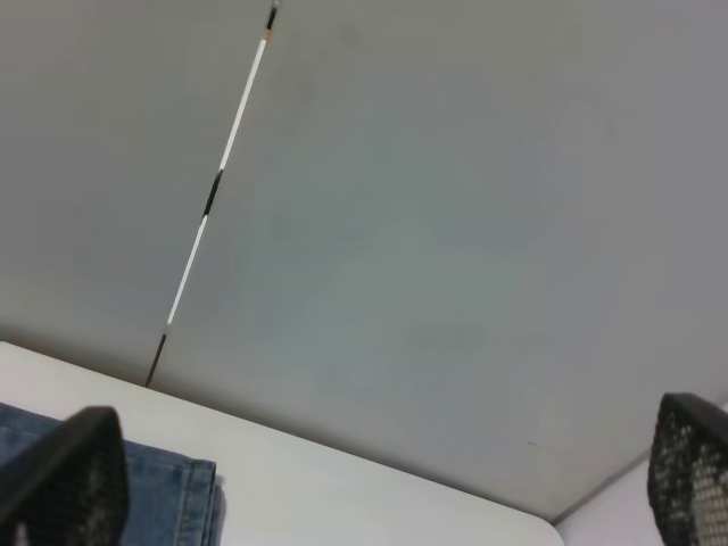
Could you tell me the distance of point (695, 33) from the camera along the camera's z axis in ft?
1.195

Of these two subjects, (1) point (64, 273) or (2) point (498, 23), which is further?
(1) point (64, 273)

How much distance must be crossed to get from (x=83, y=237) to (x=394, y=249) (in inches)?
8.66

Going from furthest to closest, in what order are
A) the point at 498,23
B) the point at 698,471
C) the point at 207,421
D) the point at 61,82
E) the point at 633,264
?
the point at 207,421
the point at 633,264
the point at 61,82
the point at 498,23
the point at 698,471

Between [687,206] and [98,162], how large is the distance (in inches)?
14.69

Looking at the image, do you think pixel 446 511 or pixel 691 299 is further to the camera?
pixel 446 511

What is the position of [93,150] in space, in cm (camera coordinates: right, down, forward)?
(-17.3, -7.8, 44.2)

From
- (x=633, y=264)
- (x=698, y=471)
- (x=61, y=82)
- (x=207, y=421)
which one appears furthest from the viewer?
(x=207, y=421)

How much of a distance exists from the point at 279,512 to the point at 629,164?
1.225ft

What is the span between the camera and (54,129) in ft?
1.424

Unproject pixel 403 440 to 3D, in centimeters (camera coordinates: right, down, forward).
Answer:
(3.3, 15.0, 62.2)

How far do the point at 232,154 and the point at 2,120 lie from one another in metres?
0.142

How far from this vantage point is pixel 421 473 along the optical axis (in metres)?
0.654

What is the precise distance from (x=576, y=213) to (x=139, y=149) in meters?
0.279

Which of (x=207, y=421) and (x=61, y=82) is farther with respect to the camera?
(x=207, y=421)

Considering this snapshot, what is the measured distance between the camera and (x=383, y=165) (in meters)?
0.431

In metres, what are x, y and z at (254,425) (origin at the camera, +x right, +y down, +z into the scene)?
(-0.098, 0.133, 0.607)

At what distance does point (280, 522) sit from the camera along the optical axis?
55.7 centimetres

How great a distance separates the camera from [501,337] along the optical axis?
52.4 centimetres

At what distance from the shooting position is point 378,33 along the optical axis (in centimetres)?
37.5

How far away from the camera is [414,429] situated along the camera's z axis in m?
0.609

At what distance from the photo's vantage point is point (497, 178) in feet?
1.413

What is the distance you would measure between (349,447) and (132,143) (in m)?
0.340
